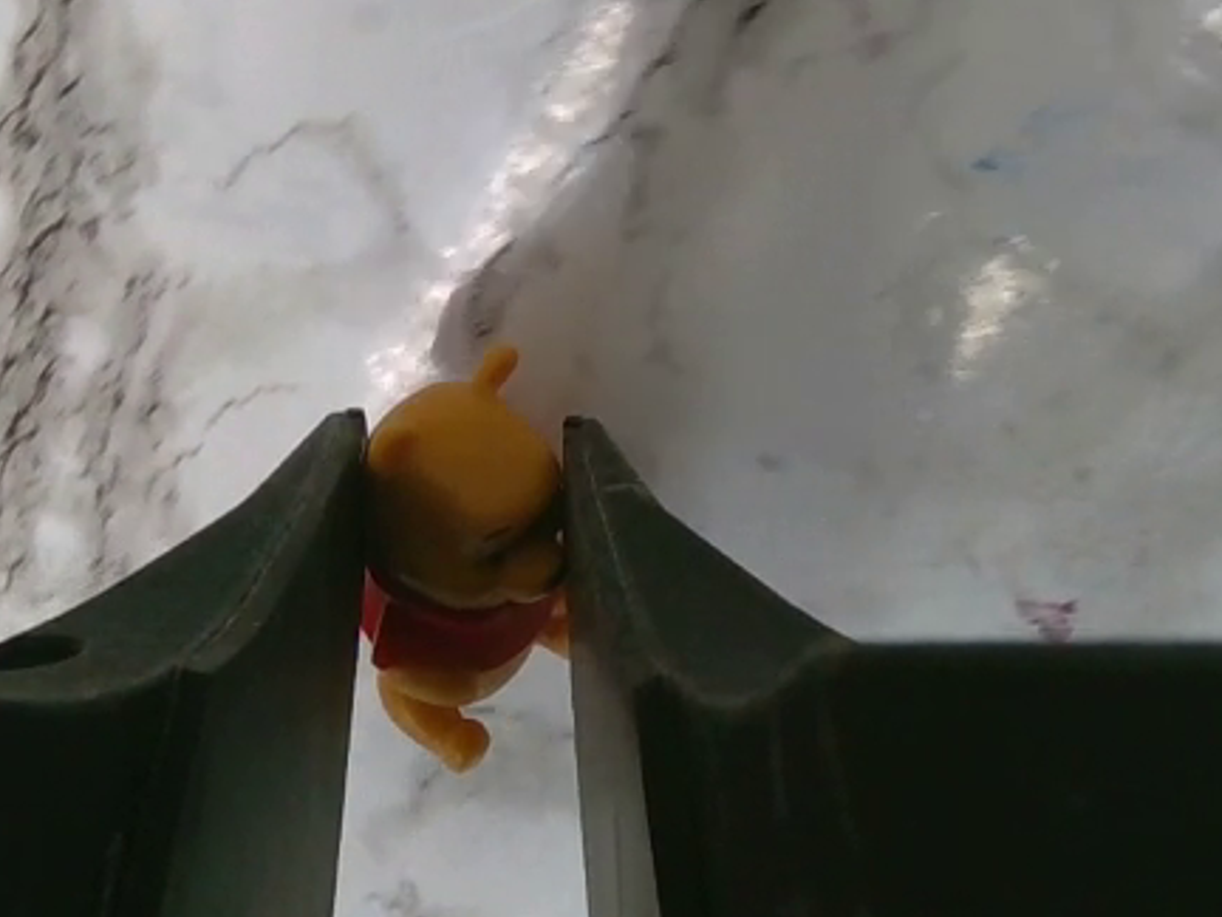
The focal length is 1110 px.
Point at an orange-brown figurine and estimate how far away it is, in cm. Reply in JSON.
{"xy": [465, 547], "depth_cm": 13.1}
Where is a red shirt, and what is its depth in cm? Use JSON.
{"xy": [414, 632], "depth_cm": 13.5}
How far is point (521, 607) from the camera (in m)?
0.137
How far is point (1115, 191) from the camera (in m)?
0.131
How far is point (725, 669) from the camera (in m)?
0.070
